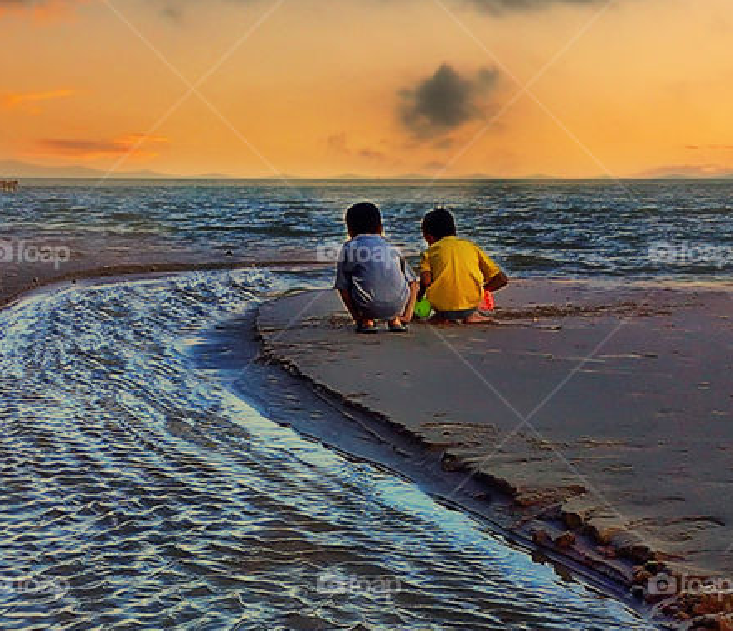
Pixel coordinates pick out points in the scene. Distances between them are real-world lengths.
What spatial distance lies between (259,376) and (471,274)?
3539 millimetres

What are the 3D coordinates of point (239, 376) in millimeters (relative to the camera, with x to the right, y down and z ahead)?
(-1421, 684, 12469)

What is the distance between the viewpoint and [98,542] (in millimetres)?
6477

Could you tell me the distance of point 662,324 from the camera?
47.7 ft

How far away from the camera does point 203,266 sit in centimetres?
2766

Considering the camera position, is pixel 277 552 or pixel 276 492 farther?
pixel 276 492

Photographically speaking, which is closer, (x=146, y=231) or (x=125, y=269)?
(x=125, y=269)

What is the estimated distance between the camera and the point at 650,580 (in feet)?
18.6

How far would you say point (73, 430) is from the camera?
9536mm

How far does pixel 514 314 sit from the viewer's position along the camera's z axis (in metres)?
15.7

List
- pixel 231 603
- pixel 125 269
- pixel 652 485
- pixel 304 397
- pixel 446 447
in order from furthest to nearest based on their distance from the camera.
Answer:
1. pixel 125 269
2. pixel 304 397
3. pixel 446 447
4. pixel 652 485
5. pixel 231 603

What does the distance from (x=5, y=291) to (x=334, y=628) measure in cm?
1713

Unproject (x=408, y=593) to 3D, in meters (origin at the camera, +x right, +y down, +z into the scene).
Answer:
(0.22, 1.44, 5.69)

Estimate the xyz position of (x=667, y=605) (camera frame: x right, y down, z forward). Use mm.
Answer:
(1477, 1420, 5418)

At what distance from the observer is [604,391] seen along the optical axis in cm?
1006

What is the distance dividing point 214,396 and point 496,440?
12.3 ft

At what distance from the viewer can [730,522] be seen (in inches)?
249

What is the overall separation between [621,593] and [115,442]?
481cm

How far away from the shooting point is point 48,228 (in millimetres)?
40487

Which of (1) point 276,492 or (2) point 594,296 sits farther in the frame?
(2) point 594,296

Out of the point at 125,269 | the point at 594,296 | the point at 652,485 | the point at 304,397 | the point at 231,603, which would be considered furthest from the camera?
the point at 125,269

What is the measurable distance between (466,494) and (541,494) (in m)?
0.58

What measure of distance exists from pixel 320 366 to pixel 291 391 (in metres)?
0.83
